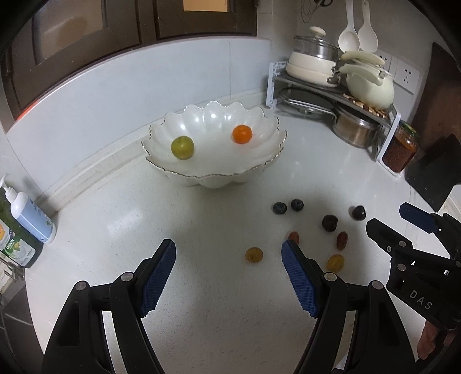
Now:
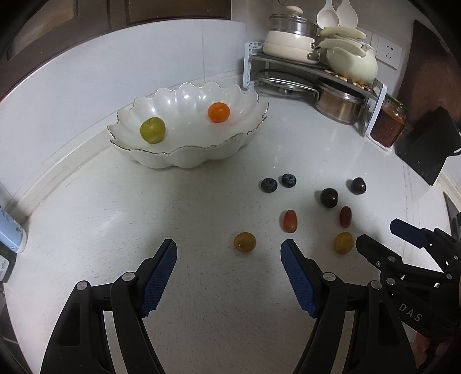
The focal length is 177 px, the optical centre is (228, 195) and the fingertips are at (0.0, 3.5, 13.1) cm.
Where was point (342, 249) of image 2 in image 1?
[333, 269]
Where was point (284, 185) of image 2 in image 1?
[292, 209]
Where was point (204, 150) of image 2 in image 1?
[228, 177]
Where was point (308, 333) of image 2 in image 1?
[308, 334]
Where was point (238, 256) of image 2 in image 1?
[247, 265]
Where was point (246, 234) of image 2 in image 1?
[256, 248]
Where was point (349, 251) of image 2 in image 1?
[338, 271]
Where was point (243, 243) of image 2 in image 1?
[252, 255]
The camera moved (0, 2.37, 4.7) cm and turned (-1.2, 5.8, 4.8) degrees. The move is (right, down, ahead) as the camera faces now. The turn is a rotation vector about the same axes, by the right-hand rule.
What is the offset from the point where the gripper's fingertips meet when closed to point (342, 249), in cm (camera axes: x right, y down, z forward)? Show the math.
Same point in image 1: (333, 269)
Lens distortion: too large to triangulate
Estimated depth ≈ 17.1 cm
Right of the camera ≈ 13.5 cm
Down from the camera ≈ 6.5 cm
From the fingertips = (right, down, depth) − fingertips = (13.5, 6.5, 17.1) − (0.0, 3.5, 13.1) = (13.5, 3.0, 4.0) cm
Between the fingers? no
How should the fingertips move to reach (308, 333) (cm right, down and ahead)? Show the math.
Same point in image 1: (308, 334)
Lens distortion: too large to triangulate
Estimated depth ≈ 12.7 cm
Right of the camera ≈ 8.2 cm
Down from the camera ≈ 14.2 cm
From the fingertips = (right, down, depth) − fingertips = (8.2, 14.2, 12.7) − (0.0, 3.5, 13.1) = (8.2, 10.7, -0.4) cm
Between the fingers? no
